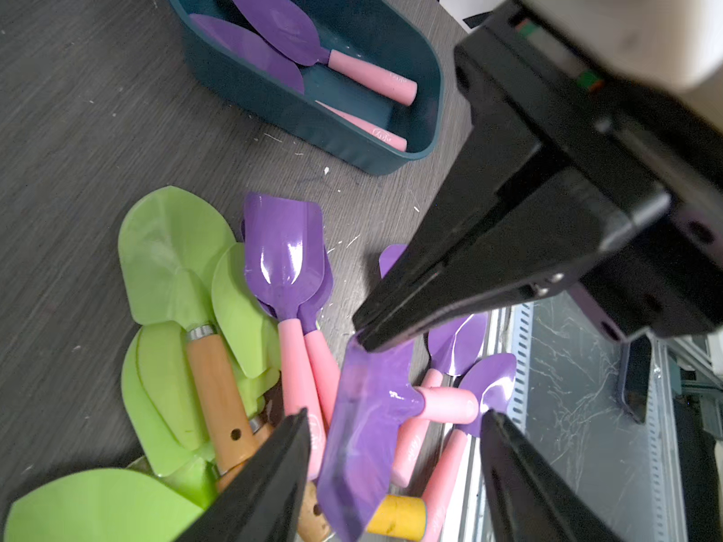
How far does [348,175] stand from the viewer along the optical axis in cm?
32.4

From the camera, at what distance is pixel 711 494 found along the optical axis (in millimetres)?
558

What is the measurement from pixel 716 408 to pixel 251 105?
106.7 cm

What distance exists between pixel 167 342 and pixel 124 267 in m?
0.05

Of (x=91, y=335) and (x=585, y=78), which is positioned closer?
(x=585, y=78)

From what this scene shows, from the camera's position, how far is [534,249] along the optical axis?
0.07 meters

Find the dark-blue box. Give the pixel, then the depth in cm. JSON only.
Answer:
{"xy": [305, 121], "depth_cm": 26.8}

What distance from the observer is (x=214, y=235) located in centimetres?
25.4

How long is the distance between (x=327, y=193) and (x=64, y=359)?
219mm

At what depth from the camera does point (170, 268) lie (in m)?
0.23

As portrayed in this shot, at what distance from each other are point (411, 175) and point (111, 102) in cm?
27.7

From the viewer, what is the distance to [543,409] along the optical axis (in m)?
0.39

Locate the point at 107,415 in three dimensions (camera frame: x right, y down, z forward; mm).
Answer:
(-157, 84, 208)

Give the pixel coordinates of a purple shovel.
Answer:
[365,422]

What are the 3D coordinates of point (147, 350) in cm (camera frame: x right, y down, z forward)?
(-13.7, 4.8, 21.3)

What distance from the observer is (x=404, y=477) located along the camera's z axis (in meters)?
0.25

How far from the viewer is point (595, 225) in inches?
2.52

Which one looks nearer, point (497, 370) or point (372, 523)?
point (372, 523)

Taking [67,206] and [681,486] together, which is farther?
[681,486]
